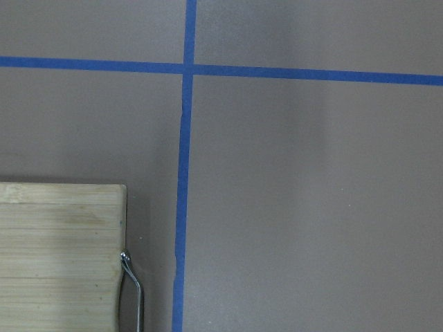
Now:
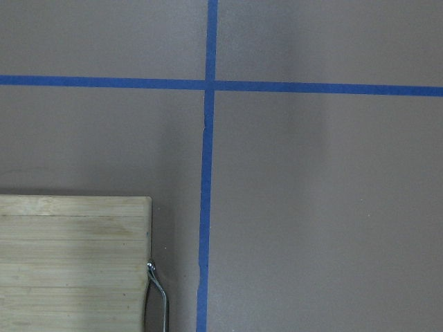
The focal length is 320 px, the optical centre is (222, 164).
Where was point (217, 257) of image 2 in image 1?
[194, 248]
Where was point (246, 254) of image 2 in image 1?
[224, 244]
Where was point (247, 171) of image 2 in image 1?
[226, 159]
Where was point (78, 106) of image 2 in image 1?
[50, 89]
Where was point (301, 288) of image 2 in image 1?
[280, 280]
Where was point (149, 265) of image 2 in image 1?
[123, 255]
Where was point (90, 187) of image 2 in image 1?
[62, 174]
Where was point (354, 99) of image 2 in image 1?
[337, 86]
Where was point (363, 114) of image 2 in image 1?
[347, 101]
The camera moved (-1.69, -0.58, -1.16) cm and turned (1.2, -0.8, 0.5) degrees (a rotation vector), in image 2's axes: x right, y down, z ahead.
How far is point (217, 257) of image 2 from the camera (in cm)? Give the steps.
Same point in image 1: (194, 248)
Lens distortion: small
Without the rotation = (194, 248) rotated by (-1.2, 0.8, -0.5) degrees = (199, 255)
Parallax in x = 199 − 217 = -18 px
Pixels from centre = 199 − 222 = -23 px
Depth = (focal length × move right − pixels from centre × move ahead) ÷ parallax = (320 × (-1.69) − (-23) × (-1.16)) ÷ (-18) = (-540.8 − 26.68) ÷ (-18) = -567.48 ÷ (-18) = 31.5 cm
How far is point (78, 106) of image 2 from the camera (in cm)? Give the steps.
Same point in image 1: (50, 89)
Lens distortion: small
Without the rotation = (50, 89) rotated by (-1.2, 0.8, -0.5) degrees = (56, 98)
Parallax in x = 56 − 78 = -22 px
Pixels from centre = 56 − 222 = -166 px
Depth = (focal length × move right − pixels from centre × move ahead) ÷ parallax = (320 × (-1.69) − (-166) × (-1.16)) ÷ (-22) = (-540.8 − 192.56) ÷ (-22) = -733.36 ÷ (-22) = 33.3 cm
